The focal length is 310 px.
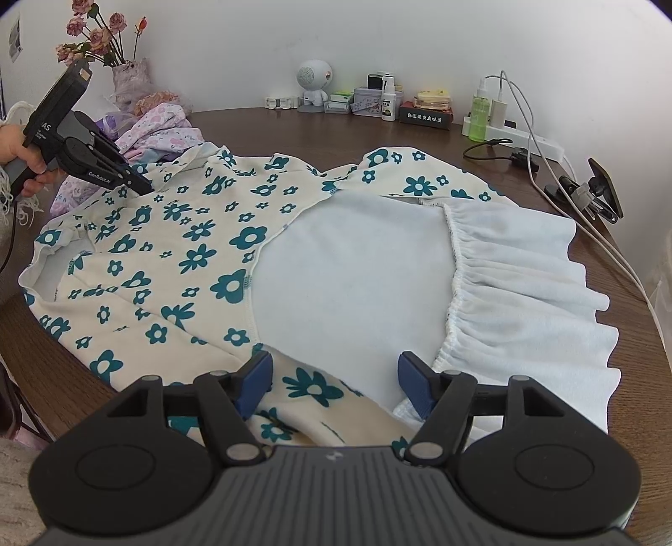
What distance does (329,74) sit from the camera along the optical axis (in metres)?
0.603

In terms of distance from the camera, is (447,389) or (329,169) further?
(329,169)

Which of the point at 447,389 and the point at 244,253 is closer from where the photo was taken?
the point at 447,389

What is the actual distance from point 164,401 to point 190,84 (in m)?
1.027

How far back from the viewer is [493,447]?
0.053 meters

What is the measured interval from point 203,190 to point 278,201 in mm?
108

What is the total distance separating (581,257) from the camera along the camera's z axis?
0.246m

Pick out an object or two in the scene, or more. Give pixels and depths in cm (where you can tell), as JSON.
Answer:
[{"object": "white ruffled hem", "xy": [529, 285], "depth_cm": 19.2}, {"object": "cream dress", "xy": [201, 260], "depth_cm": 23.1}, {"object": "brown wooden table", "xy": [630, 377]}]

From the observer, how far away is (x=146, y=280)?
0.700 feet

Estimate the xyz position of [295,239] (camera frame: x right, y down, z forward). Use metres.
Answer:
(-0.033, -0.037, 0.250)

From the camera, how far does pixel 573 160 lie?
1.772 feet

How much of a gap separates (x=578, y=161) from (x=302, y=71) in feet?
2.231

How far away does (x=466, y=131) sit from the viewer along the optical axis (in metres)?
0.523

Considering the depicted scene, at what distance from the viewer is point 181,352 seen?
0.163 meters

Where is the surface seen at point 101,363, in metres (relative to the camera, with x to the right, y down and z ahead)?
(-0.146, 0.049, 0.151)

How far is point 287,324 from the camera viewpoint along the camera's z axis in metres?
0.186

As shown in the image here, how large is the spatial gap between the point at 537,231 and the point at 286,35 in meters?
0.745

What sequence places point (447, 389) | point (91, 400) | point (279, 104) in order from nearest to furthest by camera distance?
point (447, 389)
point (91, 400)
point (279, 104)
